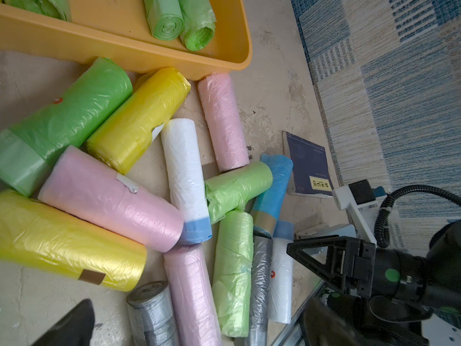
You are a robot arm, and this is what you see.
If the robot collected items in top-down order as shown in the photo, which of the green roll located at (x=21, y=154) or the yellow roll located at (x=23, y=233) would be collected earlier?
the green roll
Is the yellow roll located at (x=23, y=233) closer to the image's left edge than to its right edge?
yes
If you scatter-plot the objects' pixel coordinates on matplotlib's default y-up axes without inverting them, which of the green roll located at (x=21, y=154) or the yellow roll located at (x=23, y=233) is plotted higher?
the yellow roll
